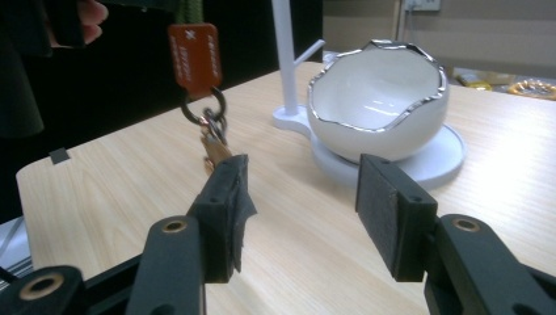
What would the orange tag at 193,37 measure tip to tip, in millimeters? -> 38 mm.
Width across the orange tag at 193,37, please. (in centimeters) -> 2.4 cm.
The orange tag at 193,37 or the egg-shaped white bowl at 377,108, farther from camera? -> The egg-shaped white bowl.
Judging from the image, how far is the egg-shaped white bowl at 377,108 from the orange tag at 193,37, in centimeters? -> 23.8 cm.
